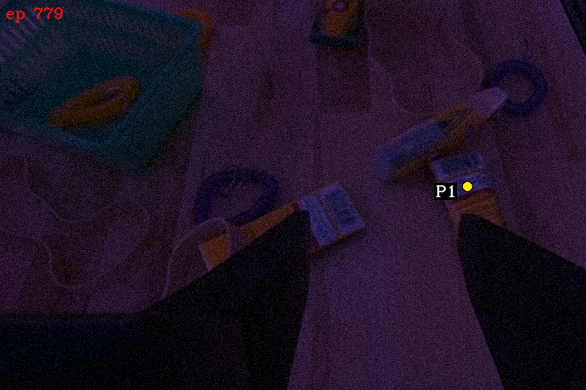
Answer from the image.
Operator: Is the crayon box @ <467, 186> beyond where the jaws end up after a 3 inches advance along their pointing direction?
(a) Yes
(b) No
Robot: (a)
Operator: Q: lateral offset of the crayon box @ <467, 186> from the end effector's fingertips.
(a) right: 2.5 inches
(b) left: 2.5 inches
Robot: (a)
